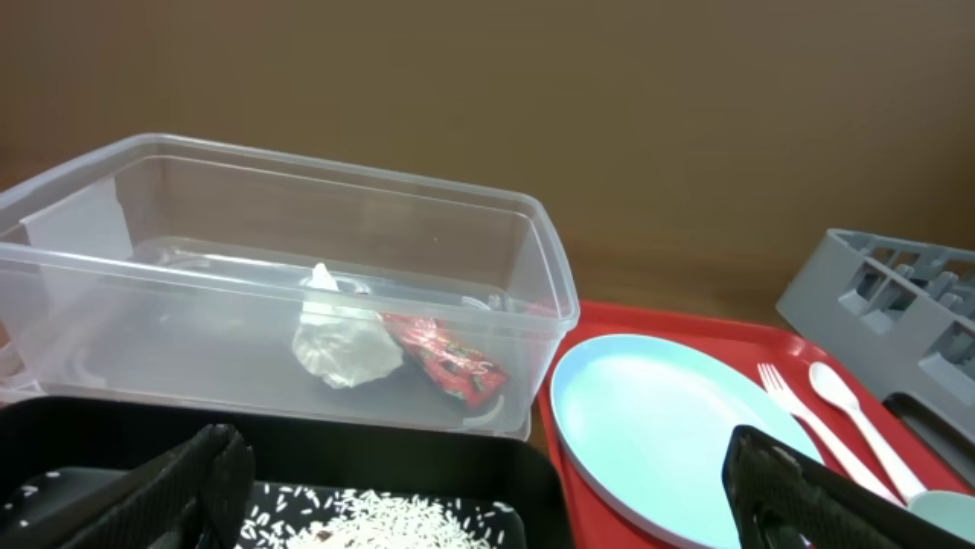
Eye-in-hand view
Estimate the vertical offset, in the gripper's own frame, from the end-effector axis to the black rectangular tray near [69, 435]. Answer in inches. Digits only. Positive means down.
4.1

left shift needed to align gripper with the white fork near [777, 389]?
nope

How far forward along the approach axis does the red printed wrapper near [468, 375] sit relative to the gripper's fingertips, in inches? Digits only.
6.2

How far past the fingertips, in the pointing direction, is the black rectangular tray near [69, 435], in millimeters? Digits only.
110

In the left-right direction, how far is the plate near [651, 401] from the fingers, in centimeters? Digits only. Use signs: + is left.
-12.3

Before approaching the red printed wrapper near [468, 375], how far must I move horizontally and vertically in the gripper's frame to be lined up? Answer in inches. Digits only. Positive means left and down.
0.5, 4.0

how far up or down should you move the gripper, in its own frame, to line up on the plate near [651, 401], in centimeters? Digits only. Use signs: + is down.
17.7

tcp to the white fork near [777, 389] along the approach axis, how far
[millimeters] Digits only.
258

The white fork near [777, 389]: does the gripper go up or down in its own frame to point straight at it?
down

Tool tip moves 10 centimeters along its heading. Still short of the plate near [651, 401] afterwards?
yep

